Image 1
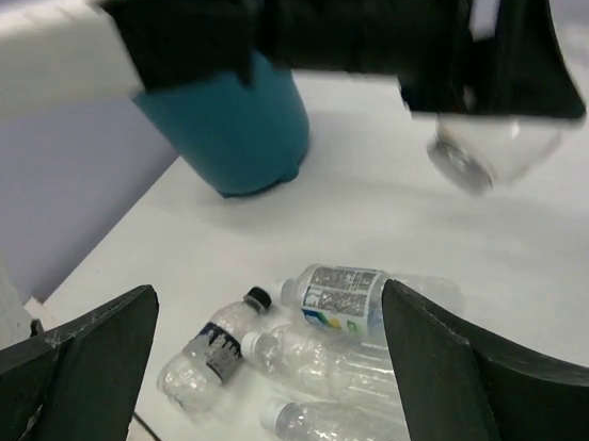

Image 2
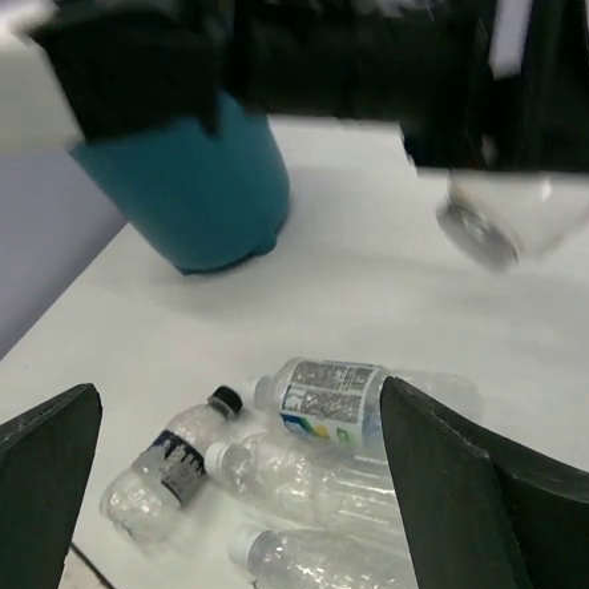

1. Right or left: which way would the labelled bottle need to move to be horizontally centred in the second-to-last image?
right
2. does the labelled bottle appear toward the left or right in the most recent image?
left
